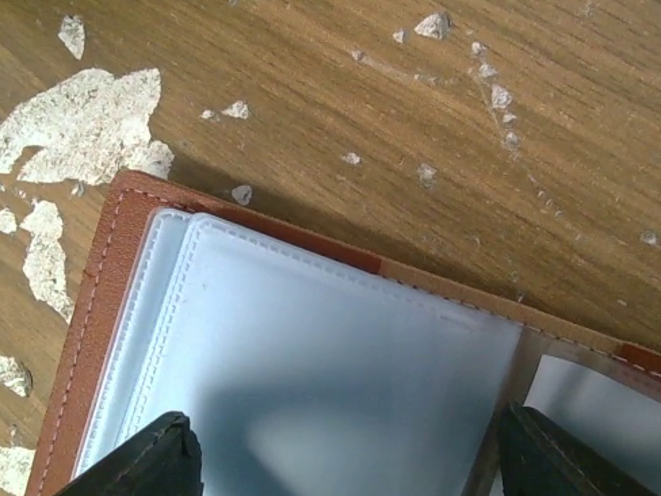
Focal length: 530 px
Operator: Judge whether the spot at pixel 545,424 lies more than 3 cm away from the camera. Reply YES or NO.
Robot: YES
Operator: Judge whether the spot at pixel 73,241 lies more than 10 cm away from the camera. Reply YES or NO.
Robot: YES
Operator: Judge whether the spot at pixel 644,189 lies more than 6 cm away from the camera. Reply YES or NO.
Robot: YES
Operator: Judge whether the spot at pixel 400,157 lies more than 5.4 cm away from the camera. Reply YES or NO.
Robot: YES
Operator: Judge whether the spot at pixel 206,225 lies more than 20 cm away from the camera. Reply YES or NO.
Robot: NO
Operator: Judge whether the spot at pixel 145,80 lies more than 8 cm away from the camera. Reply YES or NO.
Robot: YES
